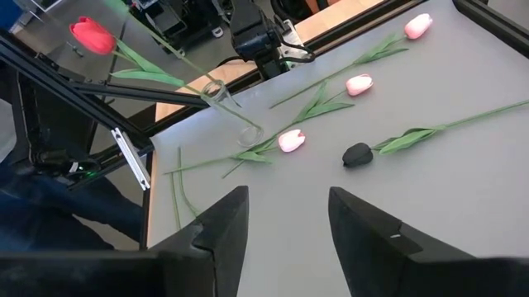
jaws-to-red tulip located at 92,35 translation	left by 219 millimetres, up by 72 millimetres, forward by 250 millimetres
the black tulip located at 357,157 left/right of gripper	right
left or right from the gripper to the green stem located at 515,106	right
end effector approach distance the green stem located at 515,106	270 millimetres
